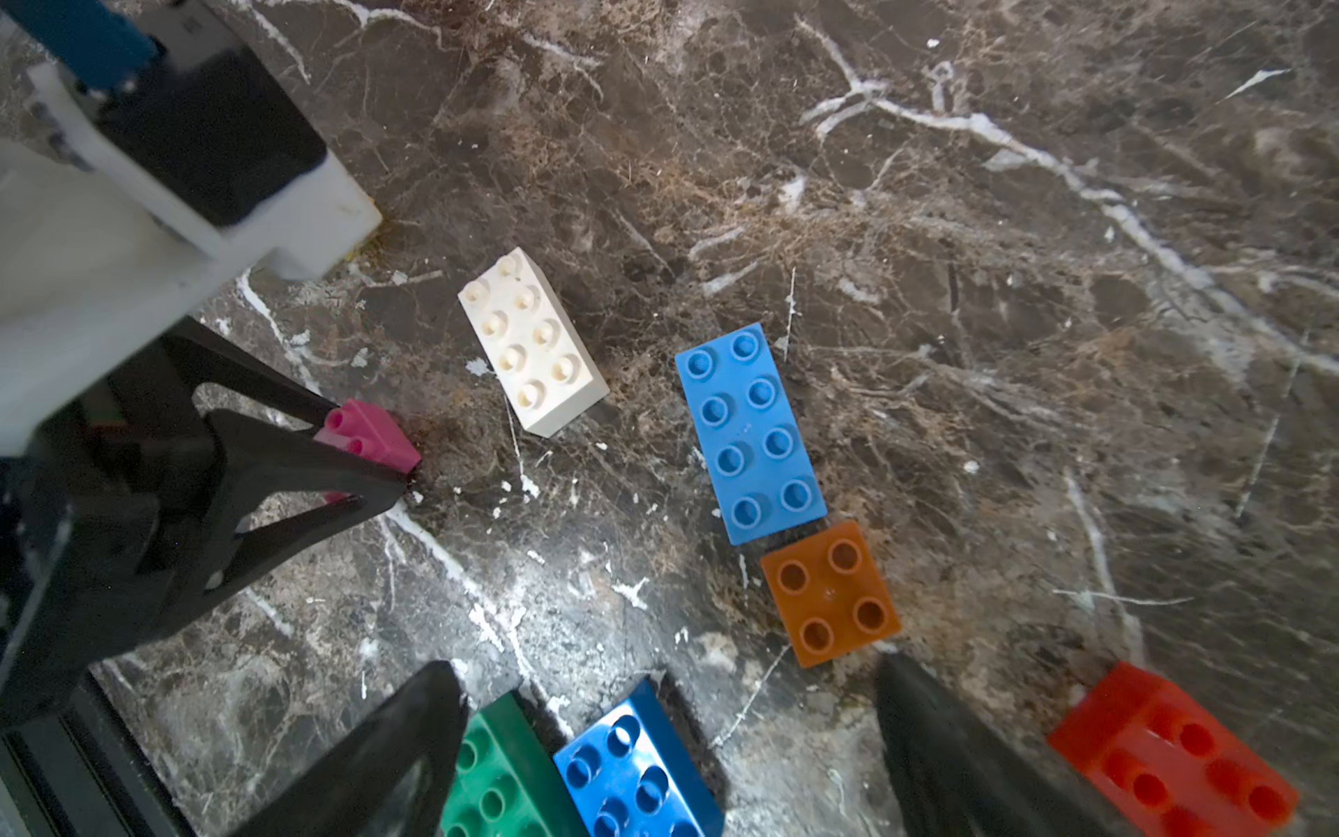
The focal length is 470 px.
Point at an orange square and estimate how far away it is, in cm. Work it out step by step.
Position in the image: (829, 591)
Edges: (779, 614), (881, 573)
Size in the image = sqrt((881 - 779)**2 + (614 - 573)**2) = 110 px
Actual size ~ 3.2 cm
Depth = focal length * actual size / size in the image = 470 * 3.2 / 110 = 13.7 cm
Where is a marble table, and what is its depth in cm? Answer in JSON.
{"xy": [1015, 289], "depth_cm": 16.2}
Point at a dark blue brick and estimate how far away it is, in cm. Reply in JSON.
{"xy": [639, 769], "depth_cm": 14.5}
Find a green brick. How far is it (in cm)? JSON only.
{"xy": [501, 774], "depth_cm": 15.6}
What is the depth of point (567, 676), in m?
0.174
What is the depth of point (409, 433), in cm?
20.8
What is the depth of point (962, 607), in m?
0.149
